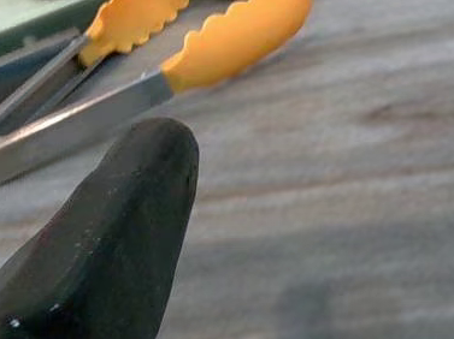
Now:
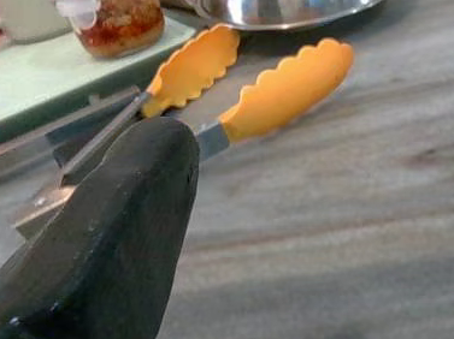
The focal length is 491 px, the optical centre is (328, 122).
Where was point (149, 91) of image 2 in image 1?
[88, 34]
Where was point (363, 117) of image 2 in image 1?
[318, 68]
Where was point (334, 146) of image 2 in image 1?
[285, 99]
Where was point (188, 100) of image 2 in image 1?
[134, 45]
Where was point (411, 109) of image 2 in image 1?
[370, 62]
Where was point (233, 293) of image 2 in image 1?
hidden
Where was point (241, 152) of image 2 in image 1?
[186, 103]
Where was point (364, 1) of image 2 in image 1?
out of view
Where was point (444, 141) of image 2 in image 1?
[402, 97]
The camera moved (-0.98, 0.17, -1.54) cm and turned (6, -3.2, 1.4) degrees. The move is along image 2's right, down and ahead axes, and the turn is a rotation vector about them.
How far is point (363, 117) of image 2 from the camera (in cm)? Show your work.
Same point in image 1: (318, 68)
Lens distortion: small
Without the rotation = (318, 68) rotated by (-6, 3.2, -1.4) degrees = (345, 120)
Parallax in x = 345 - 363 = -18 px
Pixels from centre = 345 - 328 = 17 px
Depth = (focal length × move right - pixels from centre × move ahead) / parallax = (491 × (-0.98) - 17 × (-1.54)) / (-18) = (-481.18 - (-26.18)) / (-18) = -455 / (-18) = 25.3 cm
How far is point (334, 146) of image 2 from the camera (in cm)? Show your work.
Same point in image 1: (285, 99)
Lens distortion: small
Without the rotation = (285, 99) rotated by (-6, 3.2, -1.4) degrees = (313, 151)
Parallax in x = 313 - 334 = -21 px
Pixels from centre = 313 - 328 = -15 px
Depth = (focal length × move right - pixels from centre × move ahead) / parallax = (491 × (-0.98) - (-15) × (-1.54)) / (-21) = (-481.18 - 23.1) / (-21) = -504.28 / (-21) = 24.0 cm
